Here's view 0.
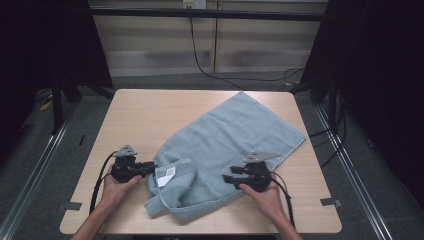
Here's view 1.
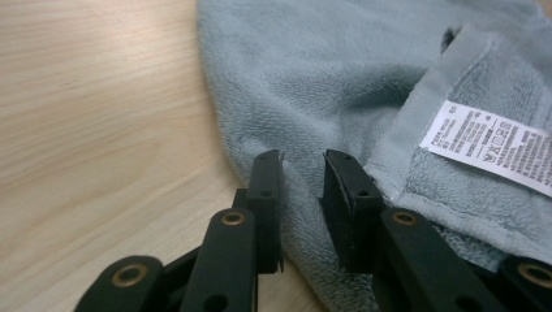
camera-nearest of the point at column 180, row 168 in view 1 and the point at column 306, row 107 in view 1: the point at column 180, row 168 in view 1
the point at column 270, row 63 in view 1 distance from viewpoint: 6 inches
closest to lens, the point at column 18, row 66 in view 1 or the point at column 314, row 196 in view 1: the point at column 314, row 196 in view 1
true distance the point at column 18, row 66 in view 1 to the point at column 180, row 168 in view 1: 4 inches
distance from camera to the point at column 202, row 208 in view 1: 5 inches
